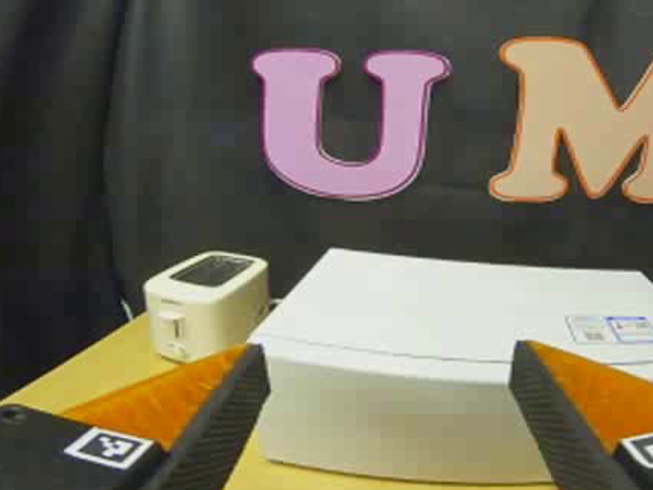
Find the depth of the surface at column 47, row 190. Answer in a sentence.
Answer:
The scene depth at the surface at column 47, row 190 is 72.5 centimetres.
From the camera's point of view, which is nearer: the surface at column 54, row 446 or the surface at column 496, row 122? Answer in a sentence.
Answer:
Looking at the surface at column 54, row 446 and the surface at column 496, row 122, what sits nearer the lens is the surface at column 54, row 446.
what depth is the surface at column 331, row 165 at
Answer in a sentence.
Answer:
From the lens, the surface at column 331, row 165 is about 73.7 centimetres away.
At what distance from the camera does the surface at column 79, row 181 appear? Answer in a sentence.
Answer:
In camera coordinates, the surface at column 79, row 181 has a depth of 79.8 centimetres.
